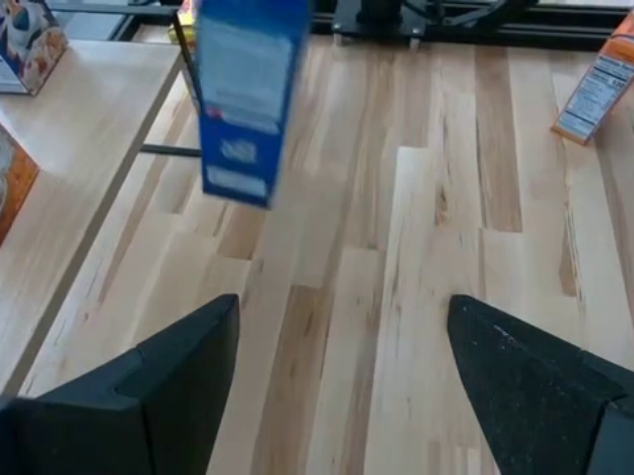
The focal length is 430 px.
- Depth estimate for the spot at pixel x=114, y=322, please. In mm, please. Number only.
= 403
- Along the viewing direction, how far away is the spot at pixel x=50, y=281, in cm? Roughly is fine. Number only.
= 26
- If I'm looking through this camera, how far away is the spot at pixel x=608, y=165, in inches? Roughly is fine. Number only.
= 19
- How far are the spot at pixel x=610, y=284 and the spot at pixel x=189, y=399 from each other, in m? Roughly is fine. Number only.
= 0.45
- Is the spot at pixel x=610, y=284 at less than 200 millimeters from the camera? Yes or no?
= no
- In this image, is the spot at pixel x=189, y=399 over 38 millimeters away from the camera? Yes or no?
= yes
